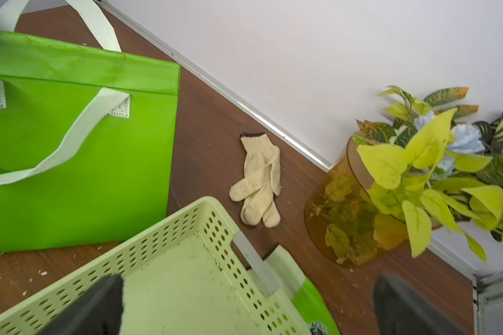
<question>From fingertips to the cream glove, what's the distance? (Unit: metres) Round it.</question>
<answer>Approximately 0.42 metres</answer>
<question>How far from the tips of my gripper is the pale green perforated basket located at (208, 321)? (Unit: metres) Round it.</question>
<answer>Approximately 0.32 metres</answer>
